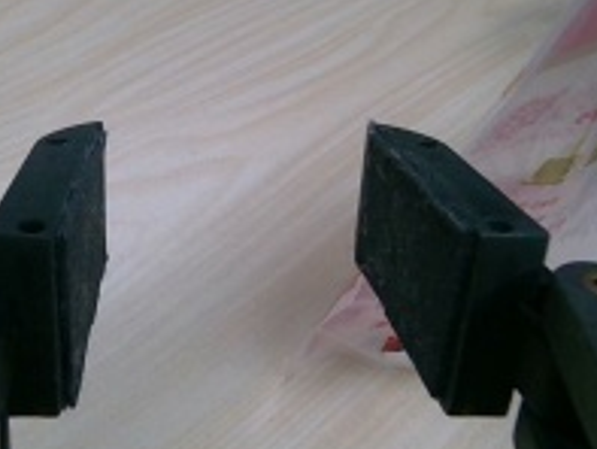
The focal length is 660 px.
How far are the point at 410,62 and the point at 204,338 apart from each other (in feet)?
0.645

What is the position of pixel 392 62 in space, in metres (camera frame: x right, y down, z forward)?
(0.047, -0.085, 0.349)

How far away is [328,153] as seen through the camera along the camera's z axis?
30.0 cm

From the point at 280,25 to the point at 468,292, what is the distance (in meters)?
0.280

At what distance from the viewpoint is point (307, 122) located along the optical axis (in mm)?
307

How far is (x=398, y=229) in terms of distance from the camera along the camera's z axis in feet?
0.332

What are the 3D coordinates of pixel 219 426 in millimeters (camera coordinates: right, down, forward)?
(-26, 65, 217)

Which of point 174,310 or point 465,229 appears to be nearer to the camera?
point 465,229

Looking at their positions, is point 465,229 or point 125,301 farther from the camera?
point 125,301

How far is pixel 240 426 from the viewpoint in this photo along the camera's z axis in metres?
0.219

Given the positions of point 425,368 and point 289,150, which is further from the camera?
point 289,150

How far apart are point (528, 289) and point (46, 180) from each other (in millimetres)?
64

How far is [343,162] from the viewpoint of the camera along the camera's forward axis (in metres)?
0.300

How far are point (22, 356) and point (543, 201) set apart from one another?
0.117 meters

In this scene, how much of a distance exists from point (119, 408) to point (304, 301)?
7.9cm

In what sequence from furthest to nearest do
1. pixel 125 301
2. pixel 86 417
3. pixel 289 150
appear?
pixel 289 150 > pixel 125 301 > pixel 86 417

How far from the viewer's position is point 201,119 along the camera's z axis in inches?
11.33

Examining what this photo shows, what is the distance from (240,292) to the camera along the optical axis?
0.247 meters

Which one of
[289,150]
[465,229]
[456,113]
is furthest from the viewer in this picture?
[456,113]

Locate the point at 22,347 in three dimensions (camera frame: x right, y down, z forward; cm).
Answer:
(-3.4, 1.5, 7.9)

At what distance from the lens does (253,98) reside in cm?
30.4

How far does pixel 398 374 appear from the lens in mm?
249

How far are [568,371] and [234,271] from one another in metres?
0.184
